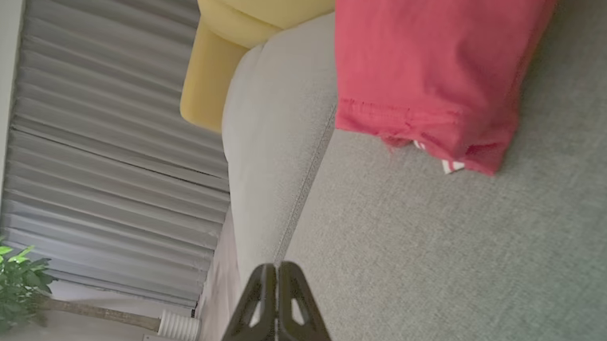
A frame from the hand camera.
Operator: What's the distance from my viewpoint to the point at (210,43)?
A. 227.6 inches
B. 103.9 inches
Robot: B
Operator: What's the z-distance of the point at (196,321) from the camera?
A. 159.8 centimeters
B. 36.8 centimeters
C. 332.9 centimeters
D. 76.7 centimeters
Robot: C
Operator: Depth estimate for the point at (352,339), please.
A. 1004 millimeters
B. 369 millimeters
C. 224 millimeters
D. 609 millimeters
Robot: C
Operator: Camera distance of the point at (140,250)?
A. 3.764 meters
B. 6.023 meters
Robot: A
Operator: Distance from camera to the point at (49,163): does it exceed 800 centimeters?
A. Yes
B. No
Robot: B
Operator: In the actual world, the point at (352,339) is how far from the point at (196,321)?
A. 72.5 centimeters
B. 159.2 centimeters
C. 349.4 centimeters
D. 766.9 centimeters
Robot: C
